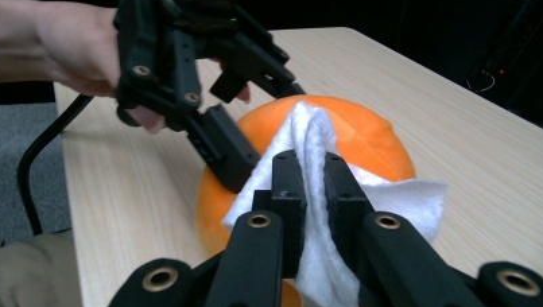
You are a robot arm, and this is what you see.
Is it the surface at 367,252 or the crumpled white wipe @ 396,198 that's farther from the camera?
the crumpled white wipe @ 396,198
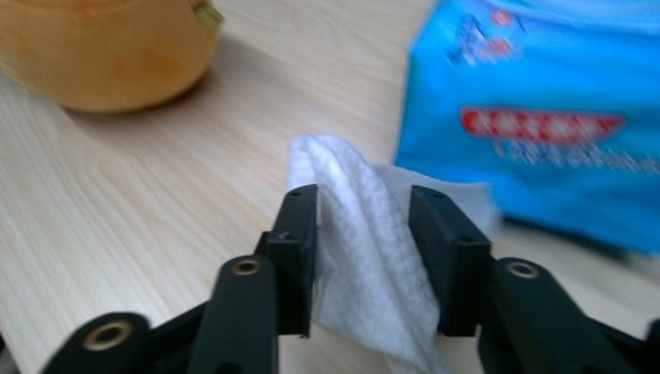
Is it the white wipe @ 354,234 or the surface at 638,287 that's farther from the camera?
the surface at 638,287
